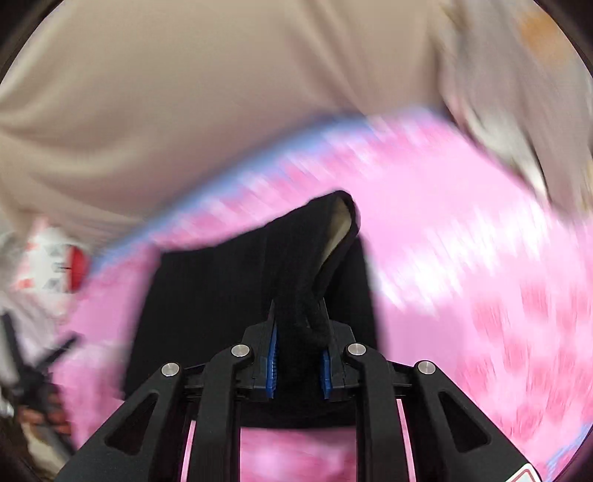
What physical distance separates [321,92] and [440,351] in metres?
0.454

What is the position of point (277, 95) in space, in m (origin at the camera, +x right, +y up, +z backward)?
(-0.038, 0.285, -0.357)

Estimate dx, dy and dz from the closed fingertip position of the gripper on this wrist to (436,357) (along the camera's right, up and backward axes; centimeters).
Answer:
(9.8, -4.1, -0.1)

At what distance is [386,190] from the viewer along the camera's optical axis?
270 millimetres

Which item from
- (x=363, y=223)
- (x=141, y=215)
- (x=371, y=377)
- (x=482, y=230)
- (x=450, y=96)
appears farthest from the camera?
(x=141, y=215)

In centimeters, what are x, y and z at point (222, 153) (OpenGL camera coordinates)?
(-15.9, 20.2, -43.6)

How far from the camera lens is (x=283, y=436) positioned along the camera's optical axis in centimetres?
13.3

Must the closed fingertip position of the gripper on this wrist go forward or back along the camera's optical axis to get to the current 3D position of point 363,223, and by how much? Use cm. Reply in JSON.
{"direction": "forward", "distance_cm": 12.0}

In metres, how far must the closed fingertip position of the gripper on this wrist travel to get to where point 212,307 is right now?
0.138

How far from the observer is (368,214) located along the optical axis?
255 millimetres

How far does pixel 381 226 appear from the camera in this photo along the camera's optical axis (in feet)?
0.771

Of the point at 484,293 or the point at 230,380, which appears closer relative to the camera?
the point at 230,380

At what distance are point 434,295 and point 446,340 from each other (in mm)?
41

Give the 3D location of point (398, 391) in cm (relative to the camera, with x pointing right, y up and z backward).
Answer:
(3.5, -5.0, -6.4)

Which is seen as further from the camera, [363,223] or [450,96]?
[450,96]

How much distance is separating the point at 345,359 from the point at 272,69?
431mm

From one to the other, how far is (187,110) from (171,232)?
10.32 inches

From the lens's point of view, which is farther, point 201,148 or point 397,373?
point 201,148

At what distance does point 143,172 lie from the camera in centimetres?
39.7

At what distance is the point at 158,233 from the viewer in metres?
0.492

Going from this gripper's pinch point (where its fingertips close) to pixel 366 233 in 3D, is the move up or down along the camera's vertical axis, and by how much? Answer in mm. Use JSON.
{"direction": "up", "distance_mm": 53}

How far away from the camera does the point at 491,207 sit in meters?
0.185

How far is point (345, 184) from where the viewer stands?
31.1cm

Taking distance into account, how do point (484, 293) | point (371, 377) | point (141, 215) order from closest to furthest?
point (371, 377) → point (484, 293) → point (141, 215)

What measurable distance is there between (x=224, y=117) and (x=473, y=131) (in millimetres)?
449

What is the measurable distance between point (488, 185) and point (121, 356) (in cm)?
57.5

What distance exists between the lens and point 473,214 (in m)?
0.191
